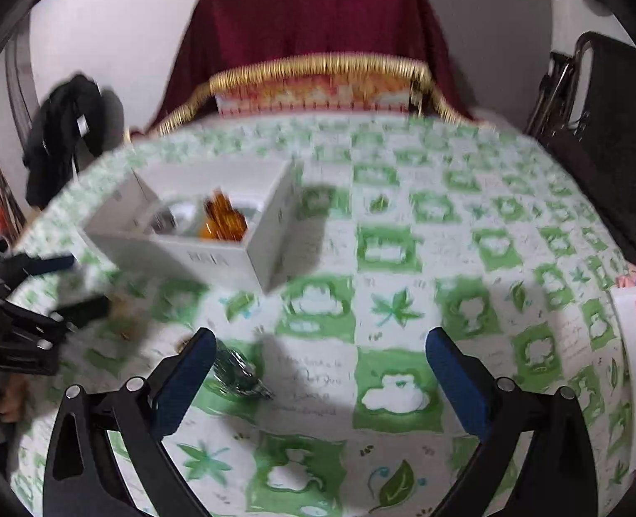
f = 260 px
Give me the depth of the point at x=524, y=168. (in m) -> ~0.258 m
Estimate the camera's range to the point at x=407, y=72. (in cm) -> ~31.5 cm
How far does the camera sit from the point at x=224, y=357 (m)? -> ~0.126 m
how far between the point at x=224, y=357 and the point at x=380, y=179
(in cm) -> ~19.9 cm
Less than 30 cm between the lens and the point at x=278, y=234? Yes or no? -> yes
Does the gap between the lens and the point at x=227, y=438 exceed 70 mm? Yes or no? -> yes
